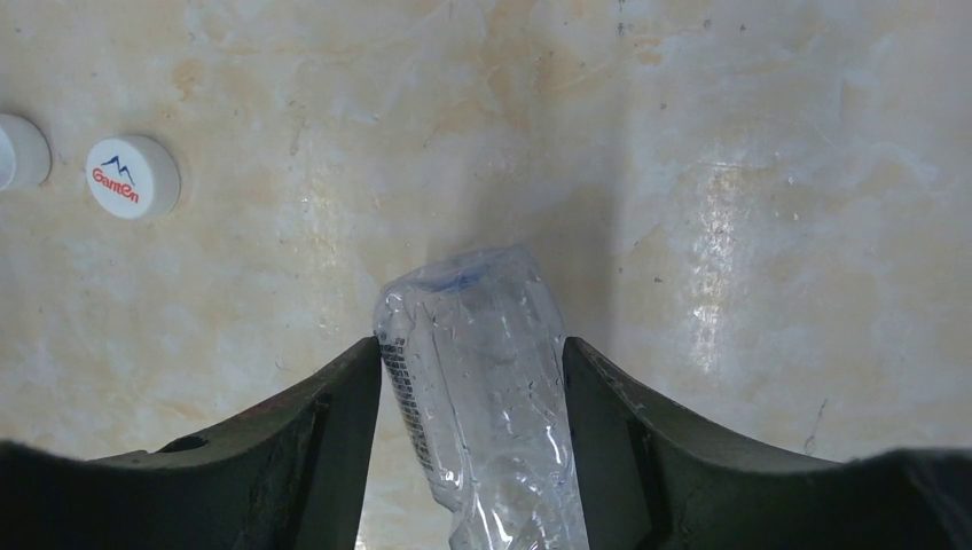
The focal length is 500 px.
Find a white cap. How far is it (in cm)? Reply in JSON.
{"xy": [133, 172], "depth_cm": 18.5}
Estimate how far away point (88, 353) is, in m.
0.230
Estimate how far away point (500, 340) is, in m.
0.152
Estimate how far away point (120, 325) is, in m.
0.222
